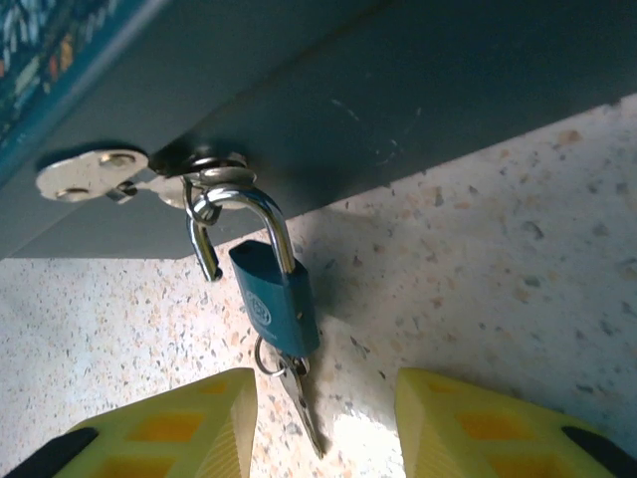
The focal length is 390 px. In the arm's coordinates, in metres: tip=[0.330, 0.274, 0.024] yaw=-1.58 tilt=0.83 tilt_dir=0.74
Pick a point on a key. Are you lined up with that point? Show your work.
Key: at (300, 399)
Going straight down, the gripper lands at: (356, 376)
Error right in the picture ≈ -0.016 m
Error up in the picture ≈ -0.007 m
Picture right, in the arm's axes = (cos(yaw), sin(yaw)) = (cos(-1.58), sin(-1.58)) = (-0.009, -1.000)
Picture up, in the arm's axes = (-sin(yaw), cos(yaw)) = (1.000, -0.009)
Move = error right × picture right + error up × picture up = -0.016 × (-0.009, -1.000) + (-0.007) × (1.000, -0.009) = (-0.007, 0.016) m
Goal = tip + move = (0.330, 0.274) + (-0.007, 0.016) = (0.323, 0.290) m
Length of the move = √((-0.007)² + 0.016²) = 0.017 m
Lined up (within 0.02 m)? 0.017 < 0.02, so yes
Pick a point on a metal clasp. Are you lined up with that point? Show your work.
Metal clasp: at (95, 174)
Going straight down, the gripper lands at: (356, 376)
Error right in the picture ≈ -0.004 m
Error up in the picture ≈ 0.042 m
Picture right, in the arm's axes = (cos(yaw), sin(yaw)) = (cos(-1.58), sin(-1.58)) = (-0.009, -1.000)
Picture up, in the arm's axes = (-sin(yaw), cos(yaw)) = (1.000, -0.009)
Move = error right × picture right + error up × picture up = -0.004 × (-0.009, -1.000) + 0.042 × (1.000, -0.009) = (0.042, 0.004) m
Goal = tip + move = (0.330, 0.274) + (0.042, 0.004) = (0.372, 0.278) m
Length of the move = √(0.042² + 0.004²) = 0.042 m
Lined up (within 0.02 m)? 0.042 ≥ 0.02, so no
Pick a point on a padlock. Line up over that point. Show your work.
Padlock: at (277, 300)
Going straight down, the gripper lands at: (356, 376)
Error right in the picture ≈ -0.005 m
Error up in the picture ≈ 0.021 m
Picture right, in the arm's axes = (cos(yaw), sin(yaw)) = (cos(-1.58), sin(-1.58)) = (-0.009, -1.000)
Picture up, in the arm's axes = (-sin(yaw), cos(yaw)) = (1.000, -0.009)
Move = error right × picture right + error up × picture up = -0.005 × (-0.009, -1.000) + 0.021 × (1.000, -0.009) = (0.021, 0.005) m
Goal = tip + move = (0.330, 0.274) + (0.021, 0.005) = (0.351, 0.279) m
Length of the move = √(0.021² + 0.005²) = 0.022 m
Lined up before moving (within 0.02 m)? 0.022 ≥ 0.02, so no
